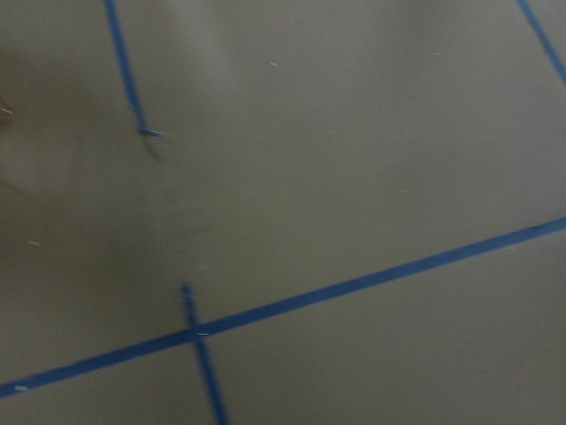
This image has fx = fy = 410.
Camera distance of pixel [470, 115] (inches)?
14.3 in
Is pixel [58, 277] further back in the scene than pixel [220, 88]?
No
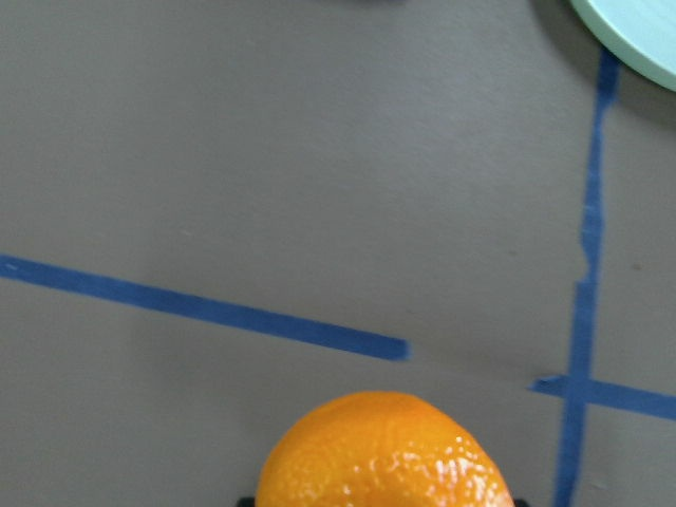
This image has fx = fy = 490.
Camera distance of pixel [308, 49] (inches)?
9.3 in
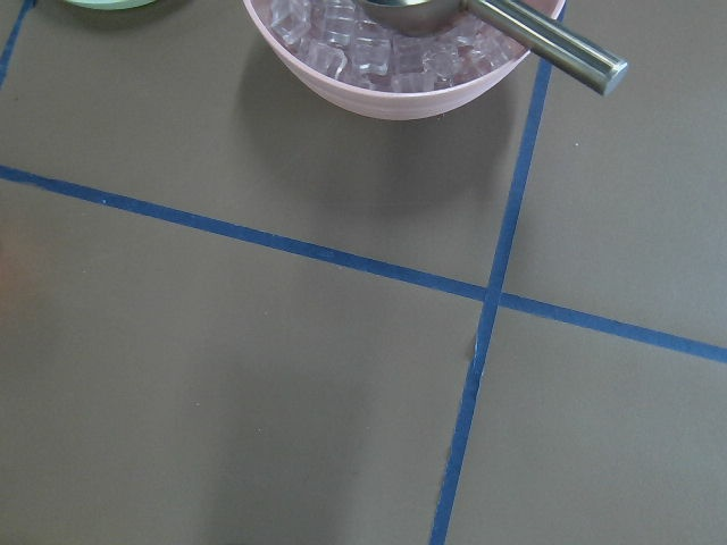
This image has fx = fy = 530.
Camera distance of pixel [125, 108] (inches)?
15.5 in
